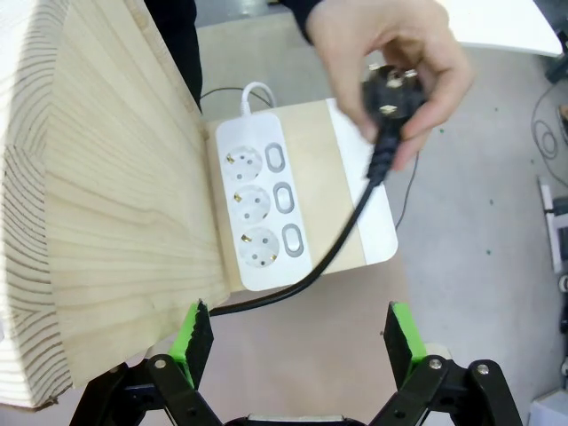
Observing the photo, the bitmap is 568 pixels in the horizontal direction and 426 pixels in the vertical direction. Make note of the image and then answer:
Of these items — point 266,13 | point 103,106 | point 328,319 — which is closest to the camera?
point 103,106

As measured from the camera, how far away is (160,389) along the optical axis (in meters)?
0.075

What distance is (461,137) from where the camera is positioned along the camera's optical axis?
1.378 metres

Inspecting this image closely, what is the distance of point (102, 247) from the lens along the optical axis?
10.0cm

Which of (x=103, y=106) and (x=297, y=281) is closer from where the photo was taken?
(x=103, y=106)

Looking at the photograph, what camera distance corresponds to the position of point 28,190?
64 millimetres

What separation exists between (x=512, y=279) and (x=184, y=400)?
1653 millimetres

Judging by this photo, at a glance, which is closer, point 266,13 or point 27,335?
point 27,335

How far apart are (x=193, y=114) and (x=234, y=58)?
1.336 metres

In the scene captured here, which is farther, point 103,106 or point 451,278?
point 451,278

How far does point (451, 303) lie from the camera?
1.259 metres

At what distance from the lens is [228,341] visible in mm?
368

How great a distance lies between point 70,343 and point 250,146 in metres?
0.266

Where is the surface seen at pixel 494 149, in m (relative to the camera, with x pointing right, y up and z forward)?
(1.045, 0.356, 1.375)

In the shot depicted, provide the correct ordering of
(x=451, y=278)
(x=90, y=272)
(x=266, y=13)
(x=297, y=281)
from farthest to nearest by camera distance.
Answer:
(x=266, y=13) → (x=451, y=278) → (x=297, y=281) → (x=90, y=272)

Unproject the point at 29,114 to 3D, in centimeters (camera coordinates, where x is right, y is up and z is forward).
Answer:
(-7.1, 2.9, 6.5)

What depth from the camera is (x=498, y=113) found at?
1414mm

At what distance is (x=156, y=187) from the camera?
0.551 ft

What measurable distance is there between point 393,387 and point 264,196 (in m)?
0.289

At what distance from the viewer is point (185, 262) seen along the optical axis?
7.81 inches

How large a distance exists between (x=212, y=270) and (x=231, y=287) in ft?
0.168

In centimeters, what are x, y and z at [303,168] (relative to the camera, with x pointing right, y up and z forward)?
(1.7, 5.6, 34.7)
